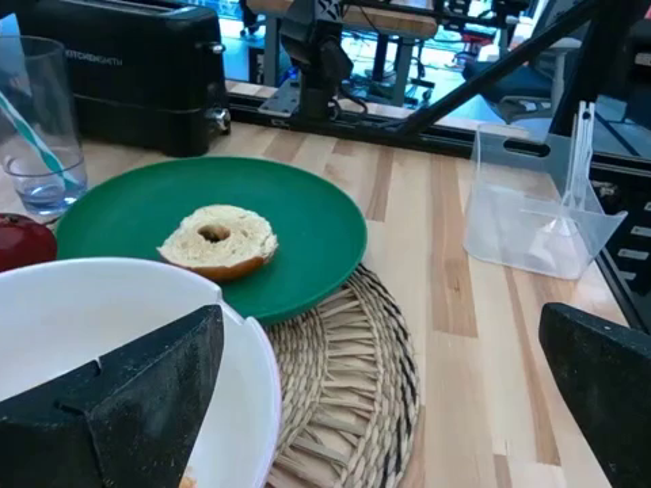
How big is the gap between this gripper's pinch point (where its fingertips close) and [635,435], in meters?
0.055

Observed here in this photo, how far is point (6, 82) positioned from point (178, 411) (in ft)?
1.350

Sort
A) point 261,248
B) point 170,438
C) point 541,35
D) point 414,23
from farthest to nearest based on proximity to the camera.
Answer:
1. point 414,23
2. point 541,35
3. point 261,248
4. point 170,438

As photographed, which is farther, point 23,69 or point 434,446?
point 23,69

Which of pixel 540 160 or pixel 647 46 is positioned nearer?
pixel 647 46

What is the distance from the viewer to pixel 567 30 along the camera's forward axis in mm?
541

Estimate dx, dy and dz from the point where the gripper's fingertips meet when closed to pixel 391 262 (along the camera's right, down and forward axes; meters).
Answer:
(0.050, -0.002, 0.323)

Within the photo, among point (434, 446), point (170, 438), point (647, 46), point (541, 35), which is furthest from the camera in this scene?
point (541, 35)

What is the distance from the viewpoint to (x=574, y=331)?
9.1 cm

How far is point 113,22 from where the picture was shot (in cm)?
49.4

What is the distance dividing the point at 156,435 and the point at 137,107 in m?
0.547

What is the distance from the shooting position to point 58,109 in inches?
16.24

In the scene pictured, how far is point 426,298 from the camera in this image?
1.286 feet

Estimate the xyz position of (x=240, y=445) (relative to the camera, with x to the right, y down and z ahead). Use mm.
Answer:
(-41, 98, 213)

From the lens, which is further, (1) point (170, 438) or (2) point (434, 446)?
(2) point (434, 446)

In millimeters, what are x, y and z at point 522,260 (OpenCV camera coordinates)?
(200, 17, 436)

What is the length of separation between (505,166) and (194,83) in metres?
0.408

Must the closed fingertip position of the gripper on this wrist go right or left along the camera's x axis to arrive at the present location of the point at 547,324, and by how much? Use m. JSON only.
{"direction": "right", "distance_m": 0.039}

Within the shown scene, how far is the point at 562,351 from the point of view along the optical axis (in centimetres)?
9.6

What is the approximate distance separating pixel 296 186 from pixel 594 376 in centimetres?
40.3

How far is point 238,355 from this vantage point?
0.729ft

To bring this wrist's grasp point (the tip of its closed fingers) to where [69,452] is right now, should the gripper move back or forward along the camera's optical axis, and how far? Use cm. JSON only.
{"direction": "back", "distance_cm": 5.2}

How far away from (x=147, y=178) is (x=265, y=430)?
0.326 metres

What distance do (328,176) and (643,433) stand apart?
0.509 meters

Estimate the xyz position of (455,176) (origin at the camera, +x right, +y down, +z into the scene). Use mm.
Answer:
(179, -92, 599)

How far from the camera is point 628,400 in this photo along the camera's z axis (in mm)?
76

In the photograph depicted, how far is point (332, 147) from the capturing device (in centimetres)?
64.2
